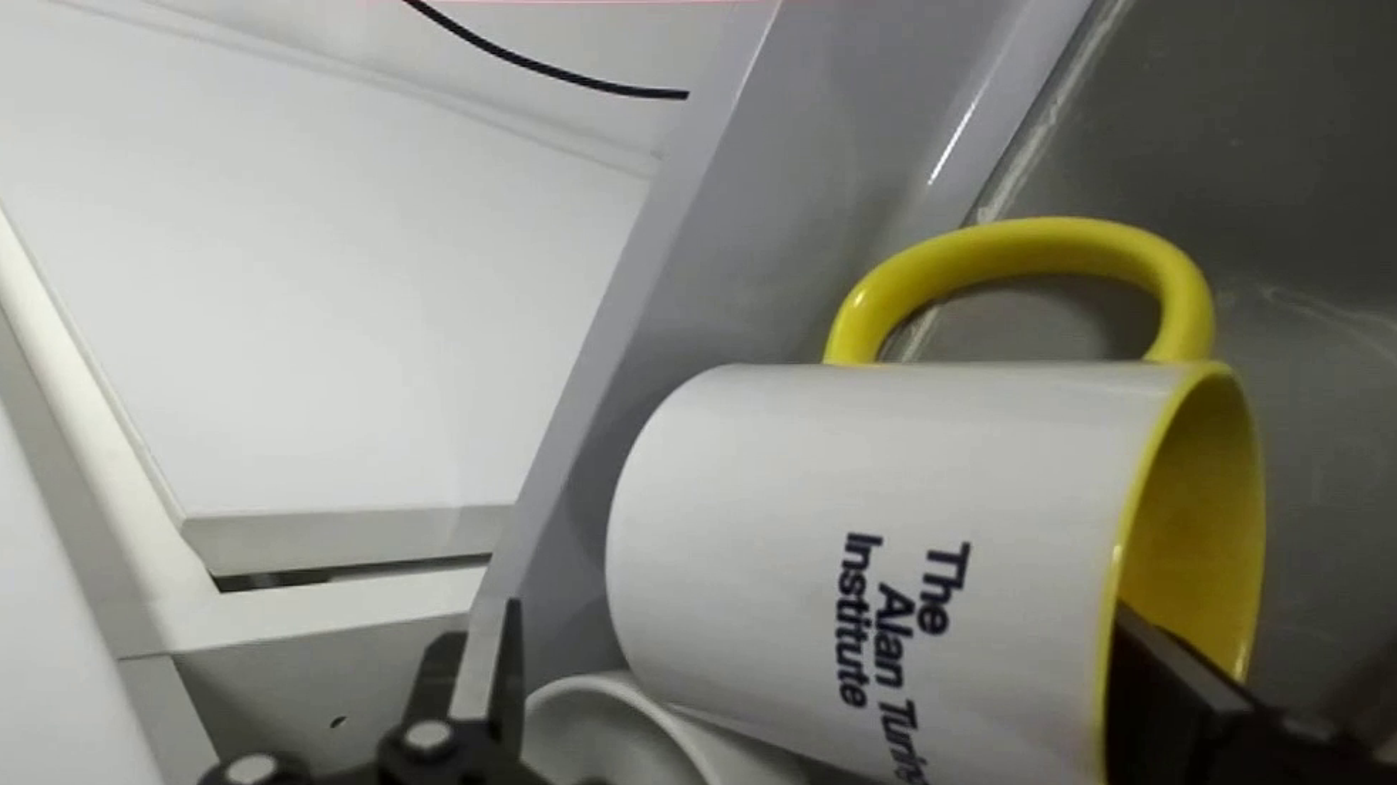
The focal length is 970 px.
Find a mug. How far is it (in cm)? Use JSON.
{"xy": [894, 528], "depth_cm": 15.2}
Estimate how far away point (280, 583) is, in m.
0.255
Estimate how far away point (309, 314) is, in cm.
35.0
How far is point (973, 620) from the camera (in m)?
0.142
